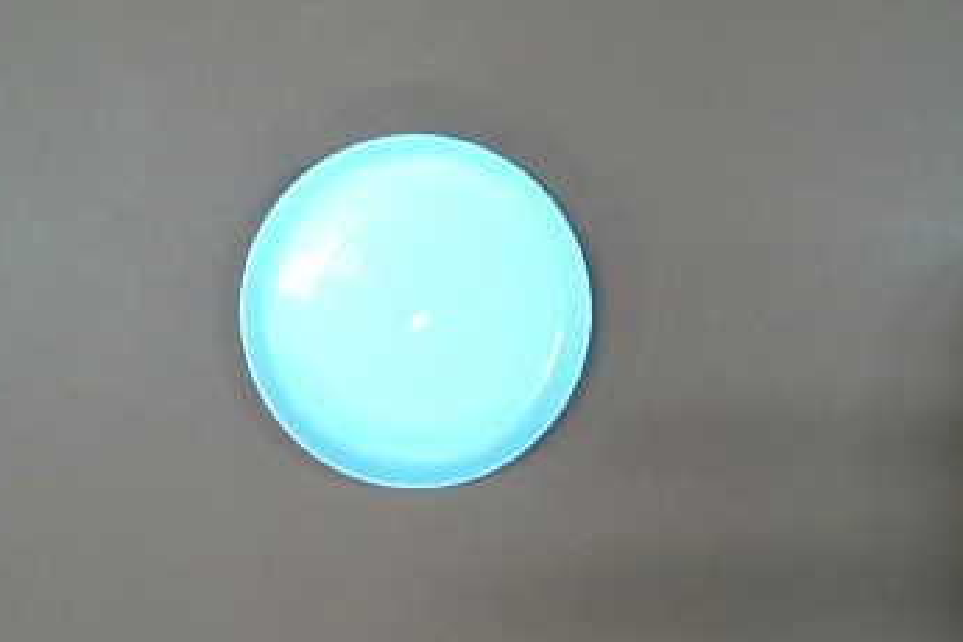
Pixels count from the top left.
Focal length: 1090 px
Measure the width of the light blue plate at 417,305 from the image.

18.5 cm

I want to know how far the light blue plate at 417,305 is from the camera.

58.2 cm

